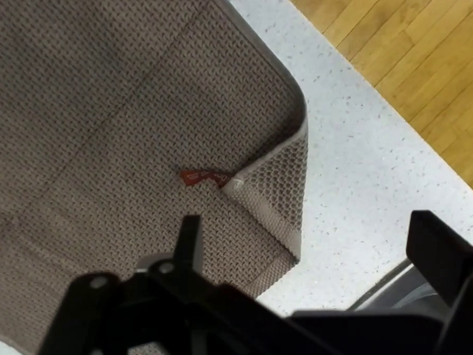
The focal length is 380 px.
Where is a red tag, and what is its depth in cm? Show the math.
Pixel: (193, 176)
Endpoints: (181, 177), (228, 179)
Size in pixels = sqrt((228 - 181)^2 + (179 - 177)^2) = 47 px
True size: about 3.8 cm
Distance from the camera = focal length * true size / size in pixels = 380 * 3.8 / 47 = 30.7 cm
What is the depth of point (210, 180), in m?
0.306
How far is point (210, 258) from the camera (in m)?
0.336
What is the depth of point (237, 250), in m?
0.336
